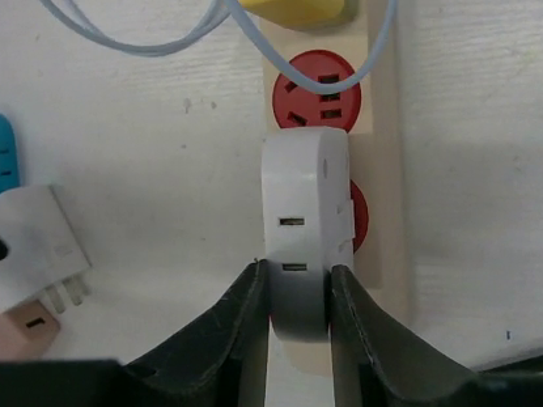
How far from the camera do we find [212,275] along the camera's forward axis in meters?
0.272

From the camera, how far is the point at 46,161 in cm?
30.5

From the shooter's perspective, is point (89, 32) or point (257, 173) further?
point (89, 32)

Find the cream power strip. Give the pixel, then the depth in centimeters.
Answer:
[390, 246], 19.5 centimeters

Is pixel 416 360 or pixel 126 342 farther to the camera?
pixel 126 342

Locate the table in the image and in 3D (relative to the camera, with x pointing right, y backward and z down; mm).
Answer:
(530,89), at (103, -198, -45)

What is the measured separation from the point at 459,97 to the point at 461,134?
0.015m

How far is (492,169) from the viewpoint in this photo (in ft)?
0.683

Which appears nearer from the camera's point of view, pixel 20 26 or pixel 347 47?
pixel 347 47

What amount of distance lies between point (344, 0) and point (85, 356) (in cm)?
25.9

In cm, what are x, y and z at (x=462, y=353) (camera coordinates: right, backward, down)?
(8.6, -22.5, 6.8)

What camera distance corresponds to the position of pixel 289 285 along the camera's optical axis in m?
0.142

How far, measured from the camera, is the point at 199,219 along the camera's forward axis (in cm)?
26.9

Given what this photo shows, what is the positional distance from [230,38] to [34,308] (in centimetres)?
20.1

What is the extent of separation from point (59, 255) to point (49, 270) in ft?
0.033

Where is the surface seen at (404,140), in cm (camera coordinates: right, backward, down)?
(5.8, -22.1, -2.7)

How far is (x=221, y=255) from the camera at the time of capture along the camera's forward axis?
0.268 meters

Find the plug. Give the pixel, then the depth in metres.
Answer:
(305, 195), 0.138 metres

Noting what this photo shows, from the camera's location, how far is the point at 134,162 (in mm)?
280

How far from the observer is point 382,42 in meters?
0.182

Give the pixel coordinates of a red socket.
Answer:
(359,217)
